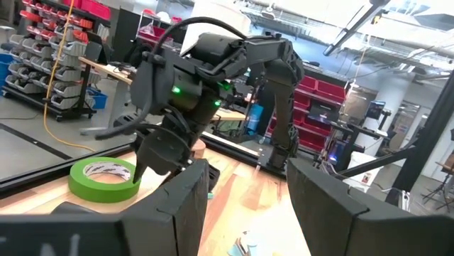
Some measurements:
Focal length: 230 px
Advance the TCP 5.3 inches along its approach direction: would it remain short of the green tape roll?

Yes

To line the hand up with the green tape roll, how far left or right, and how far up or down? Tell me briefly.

Translate 9 inches left and 7 inches down.

